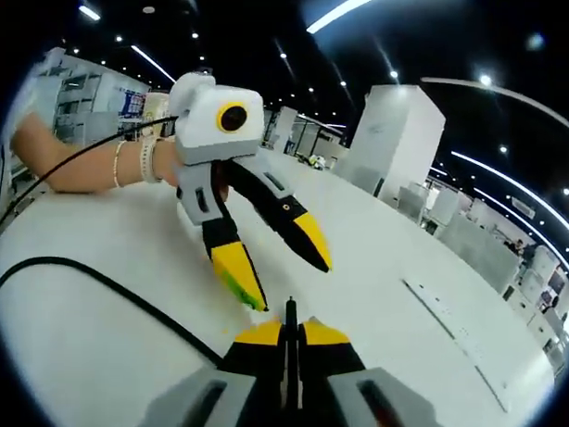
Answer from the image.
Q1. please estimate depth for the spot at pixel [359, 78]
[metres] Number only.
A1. 3.218

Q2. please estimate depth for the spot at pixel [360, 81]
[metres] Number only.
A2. 3.308

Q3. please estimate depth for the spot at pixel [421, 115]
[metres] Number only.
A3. 2.173

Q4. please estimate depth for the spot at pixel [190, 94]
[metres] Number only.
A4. 0.129

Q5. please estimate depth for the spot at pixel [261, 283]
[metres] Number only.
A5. 0.162

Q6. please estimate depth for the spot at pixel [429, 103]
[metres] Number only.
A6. 2.107

